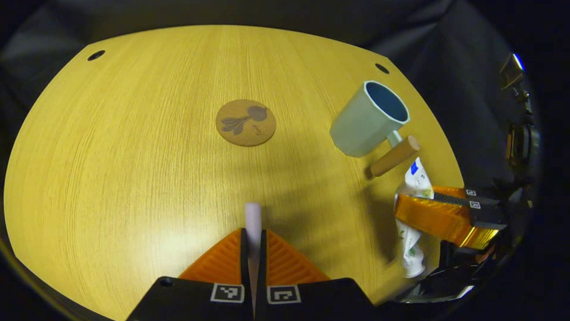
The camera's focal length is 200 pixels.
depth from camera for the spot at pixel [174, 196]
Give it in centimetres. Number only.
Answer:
17.4
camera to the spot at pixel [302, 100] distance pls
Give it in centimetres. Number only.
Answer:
29.8
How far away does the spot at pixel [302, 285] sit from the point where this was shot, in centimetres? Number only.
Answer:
7.0
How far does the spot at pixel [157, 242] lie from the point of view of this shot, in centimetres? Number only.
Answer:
14.5
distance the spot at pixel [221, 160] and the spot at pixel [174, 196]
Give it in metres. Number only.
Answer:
0.071
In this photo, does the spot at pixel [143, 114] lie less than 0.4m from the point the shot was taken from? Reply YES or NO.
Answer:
YES.
